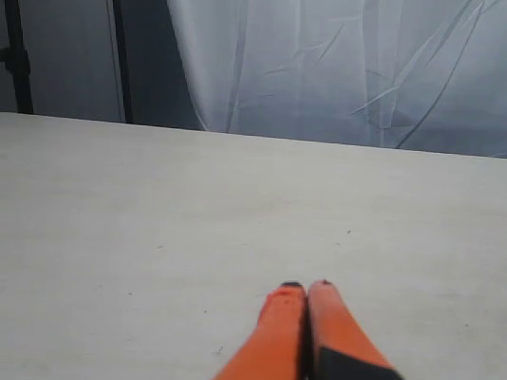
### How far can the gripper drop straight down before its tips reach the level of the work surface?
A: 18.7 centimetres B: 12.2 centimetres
A

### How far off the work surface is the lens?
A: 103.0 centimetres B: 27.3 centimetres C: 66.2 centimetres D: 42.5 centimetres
B

